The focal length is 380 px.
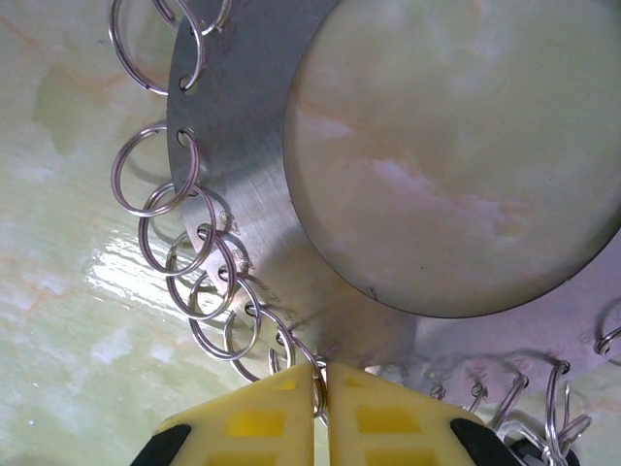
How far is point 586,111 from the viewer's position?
0.289 feet

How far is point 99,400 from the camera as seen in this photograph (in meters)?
0.11

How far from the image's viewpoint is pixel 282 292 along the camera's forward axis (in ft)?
0.33

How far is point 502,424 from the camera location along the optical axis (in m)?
0.11

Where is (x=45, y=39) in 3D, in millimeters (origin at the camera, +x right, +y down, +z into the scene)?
(-62, -45, 86)

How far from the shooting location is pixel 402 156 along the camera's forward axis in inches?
3.61

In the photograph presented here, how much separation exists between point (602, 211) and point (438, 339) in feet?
0.17

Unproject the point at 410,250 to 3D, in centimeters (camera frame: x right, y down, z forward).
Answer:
(2.5, 0.4, 9.8)

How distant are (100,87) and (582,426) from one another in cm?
16.1

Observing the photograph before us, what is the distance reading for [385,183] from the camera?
94mm

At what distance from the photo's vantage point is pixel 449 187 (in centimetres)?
9.4

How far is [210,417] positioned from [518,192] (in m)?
0.09

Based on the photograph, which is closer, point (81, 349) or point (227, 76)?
point (227, 76)

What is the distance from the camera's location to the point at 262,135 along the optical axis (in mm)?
91

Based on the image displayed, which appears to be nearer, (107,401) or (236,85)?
(236,85)

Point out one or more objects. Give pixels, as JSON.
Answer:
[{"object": "split ring", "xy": [290, 356]}]

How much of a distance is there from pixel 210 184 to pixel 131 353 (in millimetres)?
55
